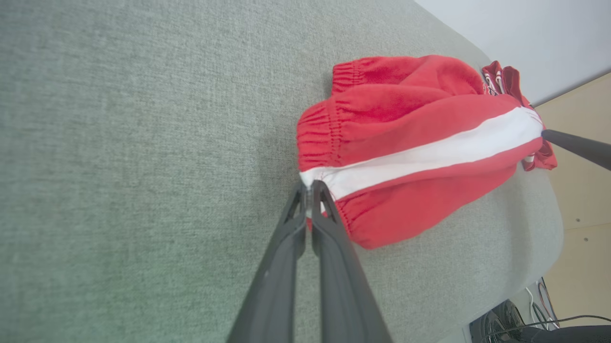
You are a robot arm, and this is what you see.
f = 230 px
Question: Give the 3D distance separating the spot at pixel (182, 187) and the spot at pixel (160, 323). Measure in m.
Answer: Around 0.059 m.

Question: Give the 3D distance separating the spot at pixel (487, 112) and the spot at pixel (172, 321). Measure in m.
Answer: Around 0.265 m.

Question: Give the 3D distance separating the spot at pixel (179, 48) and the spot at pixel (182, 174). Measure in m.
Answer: Around 0.070 m.

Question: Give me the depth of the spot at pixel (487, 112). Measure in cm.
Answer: It's 19.4 cm away.

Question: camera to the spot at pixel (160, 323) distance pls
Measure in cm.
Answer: Somewhere near 9.4 cm.

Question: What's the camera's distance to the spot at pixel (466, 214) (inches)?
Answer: 9.1 in from the camera.

